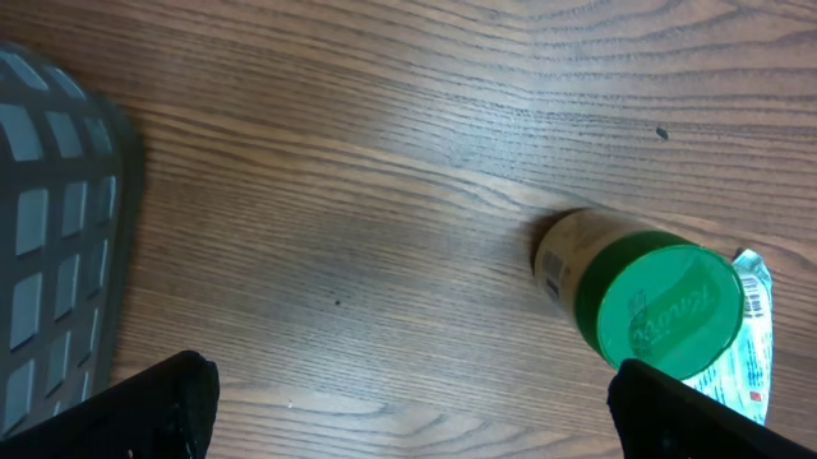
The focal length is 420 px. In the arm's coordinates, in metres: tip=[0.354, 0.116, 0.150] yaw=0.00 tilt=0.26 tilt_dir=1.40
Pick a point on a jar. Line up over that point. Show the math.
Jar: at (645, 288)
Spot straight below the gripper: (397, 233)
Gap right in the image: about 0.103 m
Gap up in the image: about -0.006 m
Image right, in the arm's axes = (cos(yaw), sin(yaw)) = (cos(0.00), sin(0.00)) = (1.000, 0.000)
Image up, in the arm's axes = (-sin(yaw), cos(yaw)) = (0.000, 1.000)
Move = gap right * image right + gap up * image up = 0.103 * (1.000, 0.000) + (-0.006) * (0.000, 1.000) = (0.103, -0.006) m
New position = tip + move = (0.354, 0.116) + (0.103, -0.006) = (0.457, 0.110) m
Length of the move = sqrt(0.103^2 + (-0.006)^2) = 0.103 m
Lined up to begin with (within 0.02 m)? 0.103 >= 0.02, so no
